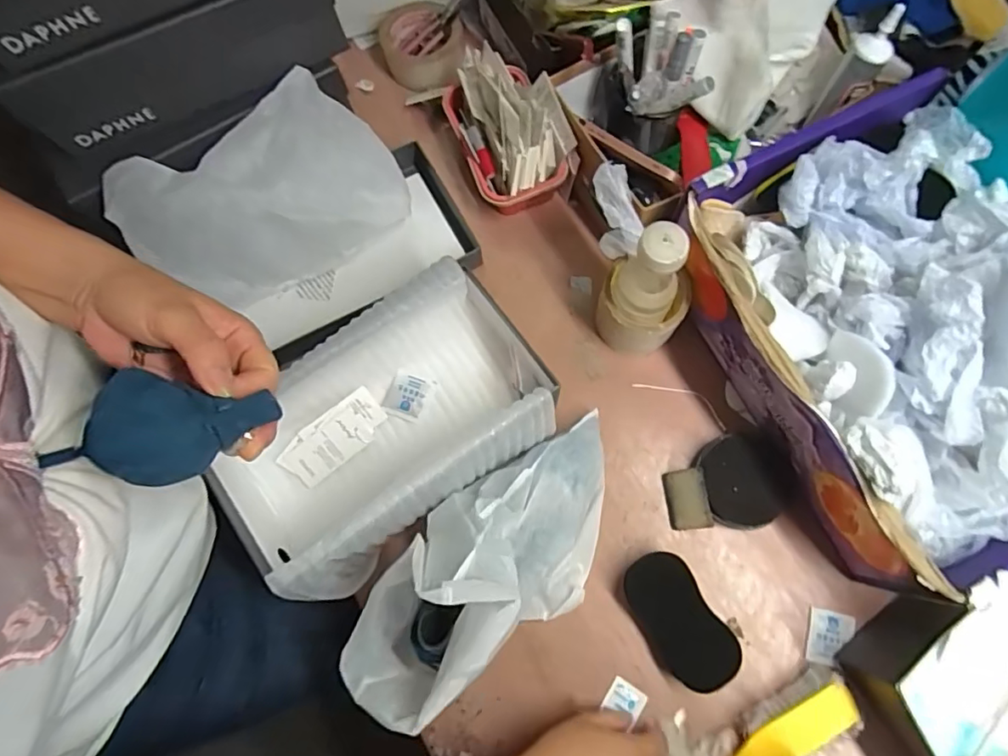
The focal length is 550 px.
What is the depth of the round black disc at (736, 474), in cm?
55.4
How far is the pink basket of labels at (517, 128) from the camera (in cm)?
61.3
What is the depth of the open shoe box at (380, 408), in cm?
52.9
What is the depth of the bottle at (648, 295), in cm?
52.3
